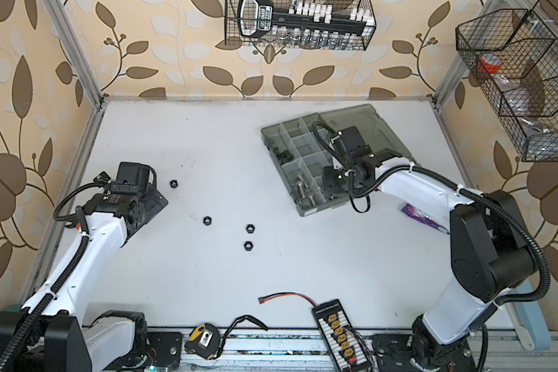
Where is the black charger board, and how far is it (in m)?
(346, 347), 0.747 m
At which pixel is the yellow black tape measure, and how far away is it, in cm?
(204, 335), 74.8 cm
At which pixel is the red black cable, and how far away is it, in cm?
(266, 297), 82.9 cm
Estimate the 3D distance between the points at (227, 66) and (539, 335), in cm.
101.1
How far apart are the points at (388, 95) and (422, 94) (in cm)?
12.2
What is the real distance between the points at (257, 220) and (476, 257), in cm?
55.0
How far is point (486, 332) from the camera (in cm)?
70.1
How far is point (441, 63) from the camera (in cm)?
115.6
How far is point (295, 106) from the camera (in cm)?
123.0
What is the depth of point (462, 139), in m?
1.17
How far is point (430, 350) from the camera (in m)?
0.66
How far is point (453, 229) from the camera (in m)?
0.49
